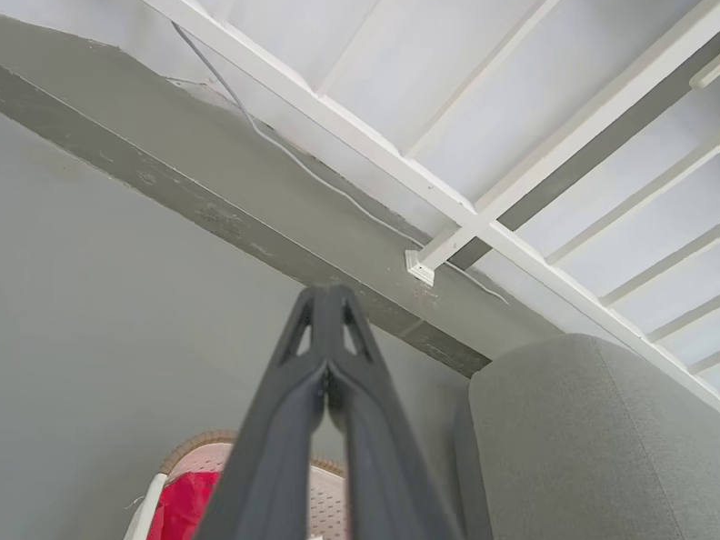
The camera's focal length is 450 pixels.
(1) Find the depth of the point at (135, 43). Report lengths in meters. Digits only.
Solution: 0.796
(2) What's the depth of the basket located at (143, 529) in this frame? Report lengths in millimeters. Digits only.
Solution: 312
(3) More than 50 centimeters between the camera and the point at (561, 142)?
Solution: yes
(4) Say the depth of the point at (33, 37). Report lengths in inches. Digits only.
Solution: 25.5
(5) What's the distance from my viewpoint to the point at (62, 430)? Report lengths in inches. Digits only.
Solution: 16.9
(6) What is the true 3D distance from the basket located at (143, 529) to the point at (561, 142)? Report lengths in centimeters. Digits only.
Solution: 81.4
